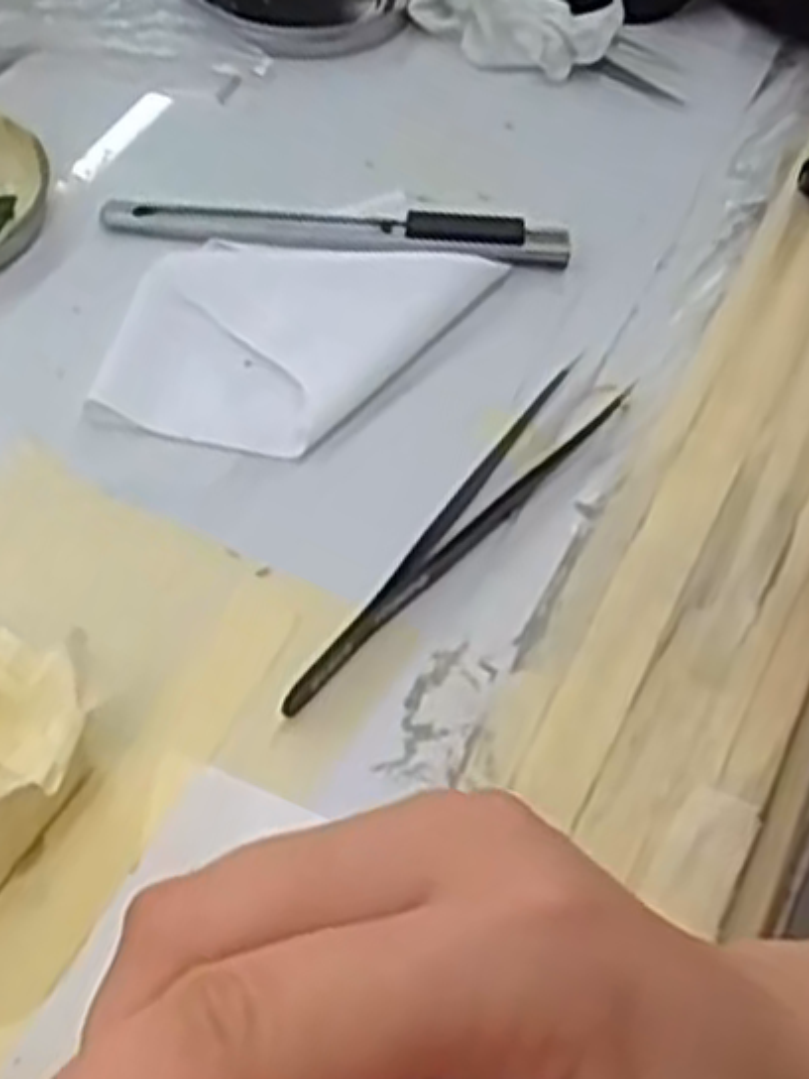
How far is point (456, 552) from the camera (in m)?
0.32
